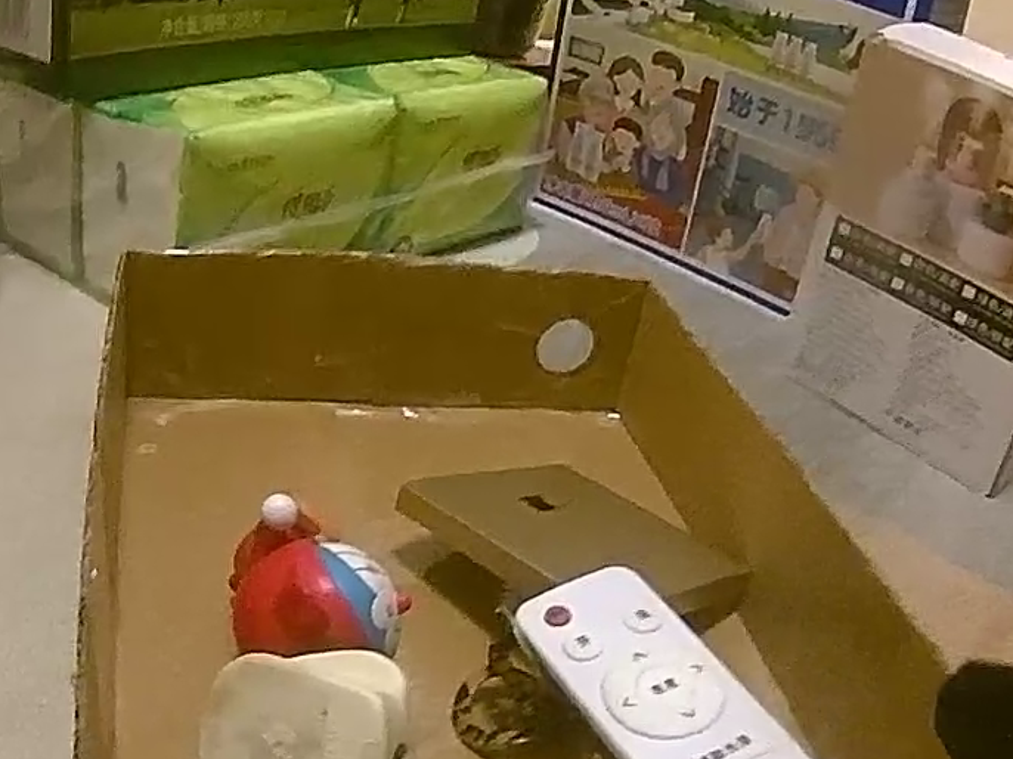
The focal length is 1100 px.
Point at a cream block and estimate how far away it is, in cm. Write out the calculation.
Position in the image: (299, 747)
Endpoints: (198, 748), (409, 748)
Apparent size = 409 - 198 = 211 px
True size ≈ 5.0 cm
Distance = focal length × true size / apparent size = 1100 × 5.0 / 211 = 26.1 cm
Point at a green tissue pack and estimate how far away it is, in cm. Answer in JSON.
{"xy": [321, 157], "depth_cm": 47.2}
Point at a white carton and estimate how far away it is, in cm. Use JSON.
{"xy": [970, 260], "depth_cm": 41.8}
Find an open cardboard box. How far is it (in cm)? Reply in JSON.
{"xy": [365, 334], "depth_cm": 42.0}
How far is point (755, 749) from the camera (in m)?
0.243
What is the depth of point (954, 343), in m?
0.438
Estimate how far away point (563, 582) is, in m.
0.314
